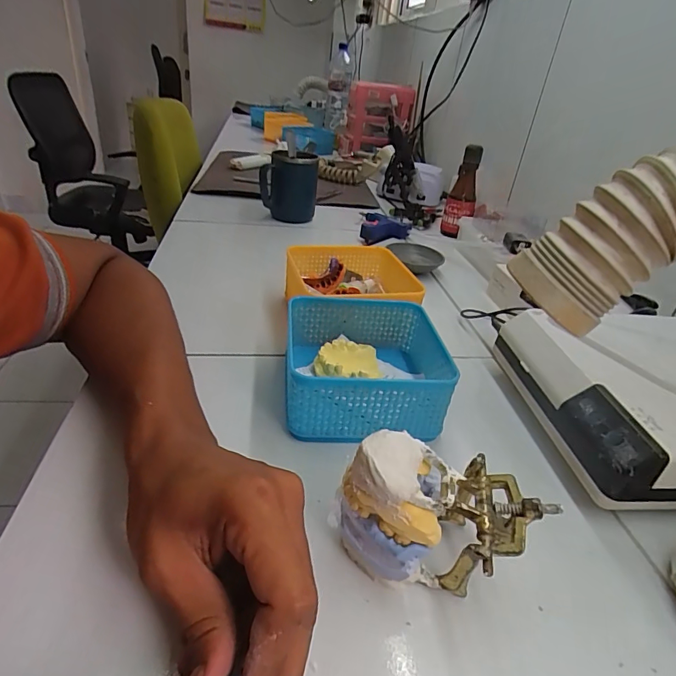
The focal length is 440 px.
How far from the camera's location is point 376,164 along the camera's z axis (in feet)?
3.383

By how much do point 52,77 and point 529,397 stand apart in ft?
5.910

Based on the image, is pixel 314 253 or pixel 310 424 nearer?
pixel 310 424

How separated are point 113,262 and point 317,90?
1544mm

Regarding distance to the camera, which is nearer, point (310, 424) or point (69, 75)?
point (310, 424)

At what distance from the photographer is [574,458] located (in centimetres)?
32.7

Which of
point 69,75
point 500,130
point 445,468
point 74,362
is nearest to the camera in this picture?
point 445,468

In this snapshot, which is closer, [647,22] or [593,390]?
[593,390]

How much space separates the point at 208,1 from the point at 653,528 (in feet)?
6.295

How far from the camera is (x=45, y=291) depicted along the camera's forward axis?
323 millimetres

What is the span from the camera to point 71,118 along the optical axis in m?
1.535

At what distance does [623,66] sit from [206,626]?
1030 millimetres

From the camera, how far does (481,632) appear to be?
243 mm

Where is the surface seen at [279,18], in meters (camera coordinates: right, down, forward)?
(-0.201, -1.096, 1.506)

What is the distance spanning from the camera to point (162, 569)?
0.204m

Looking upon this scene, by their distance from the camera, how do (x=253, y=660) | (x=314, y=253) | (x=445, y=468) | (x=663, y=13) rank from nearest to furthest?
(x=253, y=660), (x=445, y=468), (x=314, y=253), (x=663, y=13)

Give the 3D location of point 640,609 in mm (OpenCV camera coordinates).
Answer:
(181, 162, 262)

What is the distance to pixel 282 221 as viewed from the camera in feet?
2.449

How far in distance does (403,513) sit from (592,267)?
0.167 m

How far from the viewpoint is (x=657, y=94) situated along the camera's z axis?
85.5 cm

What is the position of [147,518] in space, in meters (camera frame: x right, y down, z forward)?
(-0.095, 0.090, 0.218)

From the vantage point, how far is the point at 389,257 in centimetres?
51.6

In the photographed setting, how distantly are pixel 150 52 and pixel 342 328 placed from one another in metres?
2.453
